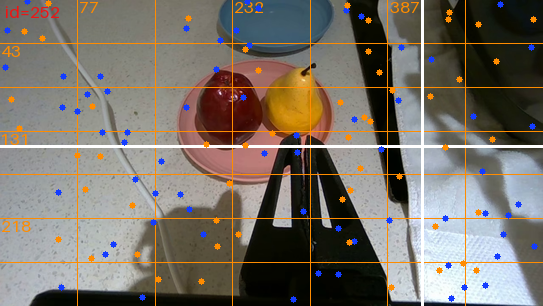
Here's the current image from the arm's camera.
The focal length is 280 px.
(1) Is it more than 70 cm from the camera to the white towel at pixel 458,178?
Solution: No.
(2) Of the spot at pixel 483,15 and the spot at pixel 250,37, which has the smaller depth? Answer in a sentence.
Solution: Pretty sure it's the spot at pixel 483,15.
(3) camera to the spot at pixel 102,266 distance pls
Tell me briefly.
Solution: Somewhere near 28.5 cm.
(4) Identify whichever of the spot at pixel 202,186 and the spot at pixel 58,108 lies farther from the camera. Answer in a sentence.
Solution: The spot at pixel 58,108 is deeper.
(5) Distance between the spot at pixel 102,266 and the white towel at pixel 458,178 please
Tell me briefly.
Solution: 40.4 cm or so.
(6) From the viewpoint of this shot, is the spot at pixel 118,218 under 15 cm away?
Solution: No.
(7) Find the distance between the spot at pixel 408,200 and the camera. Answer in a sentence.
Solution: It's 30.6 cm away.
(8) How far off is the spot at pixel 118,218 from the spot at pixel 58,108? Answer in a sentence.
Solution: It comes to 21.2 cm.
